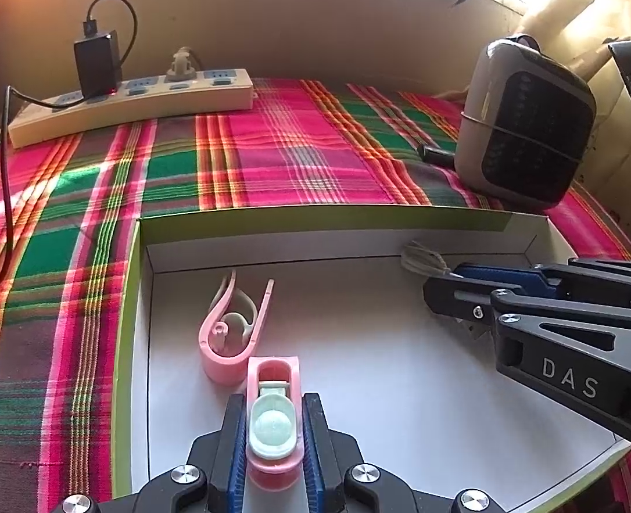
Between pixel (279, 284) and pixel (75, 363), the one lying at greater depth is pixel (279, 284).
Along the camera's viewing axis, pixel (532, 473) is 118 millimeters out.
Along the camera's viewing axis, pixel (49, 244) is 169 millimeters out.
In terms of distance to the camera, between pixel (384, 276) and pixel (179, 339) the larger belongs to pixel (384, 276).
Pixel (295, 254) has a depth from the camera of 174 millimeters.
